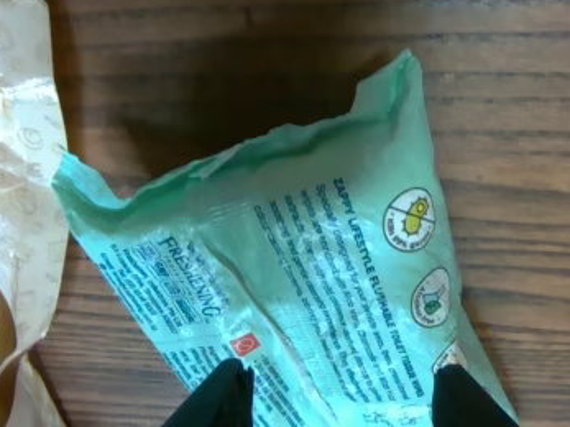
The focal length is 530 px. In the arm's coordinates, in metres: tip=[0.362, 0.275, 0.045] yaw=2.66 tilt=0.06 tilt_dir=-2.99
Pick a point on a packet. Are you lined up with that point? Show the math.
Packet: pixel (275, 260)
Spot straight below the gripper: (352, 321)
Error right in the picture ≈ -0.015 m
Error up in the picture ≈ 0.014 m
Picture right, in the arm's axes = (cos(yaw), sin(yaw)) = (cos(2.66), sin(2.66)) = (-0.886, 0.463)
Picture up, in the arm's axes = (-sin(yaw), cos(yaw)) = (-0.463, -0.886)
Move = error right × picture right + error up × picture up = -0.015 × (-0.886, 0.463) + 0.014 × (-0.463, -0.886) = (0.007, -0.019) m
Target = tip + move = (0.362, 0.275) + (0.007, -0.019) = (0.369, 0.256) m
Length of the move = √(0.007² + (-0.019)²) = 0.02025 m
Lined up (within 0.02 m)? 0.02025 ≥ 0.02, so no
